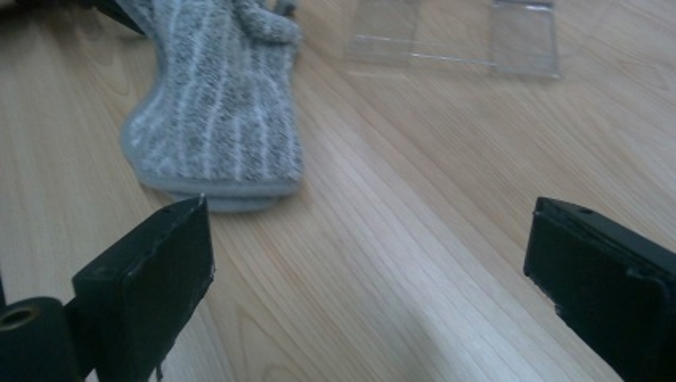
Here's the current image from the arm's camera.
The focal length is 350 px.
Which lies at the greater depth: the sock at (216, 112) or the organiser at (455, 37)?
Ranking the sock at (216, 112) and the organiser at (455, 37) by depth, the farther comes out as the organiser.
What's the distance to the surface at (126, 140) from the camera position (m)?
As far as I can tell, the surface at (126, 140) is 0.219 m from the camera.
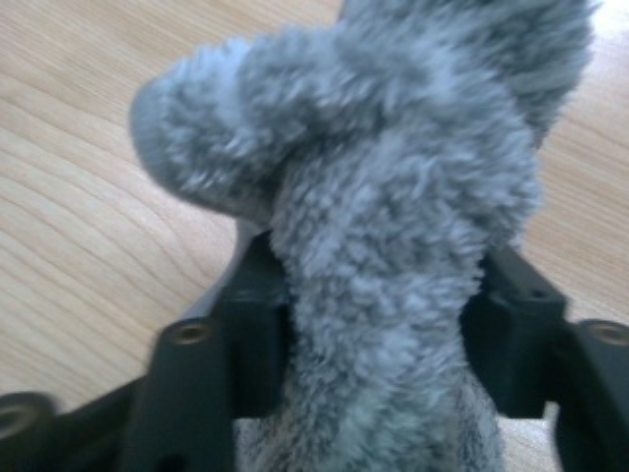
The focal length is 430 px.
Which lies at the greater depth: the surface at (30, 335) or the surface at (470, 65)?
Ranking the surface at (30, 335) and the surface at (470, 65) by depth, the farther comes out as the surface at (30, 335).
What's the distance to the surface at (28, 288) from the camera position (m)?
As far as I can tell, the surface at (28, 288) is 0.155 m from the camera.
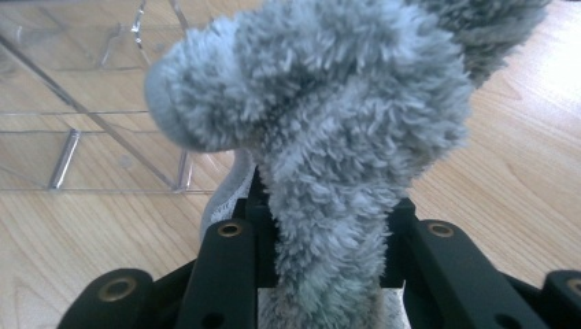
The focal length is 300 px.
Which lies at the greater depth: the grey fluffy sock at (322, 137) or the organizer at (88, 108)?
Ranking the grey fluffy sock at (322, 137) and the organizer at (88, 108) by depth, the farther comes out as the organizer.
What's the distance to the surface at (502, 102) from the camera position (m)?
As far as I can tell, the surface at (502, 102) is 0.191 m from the camera.
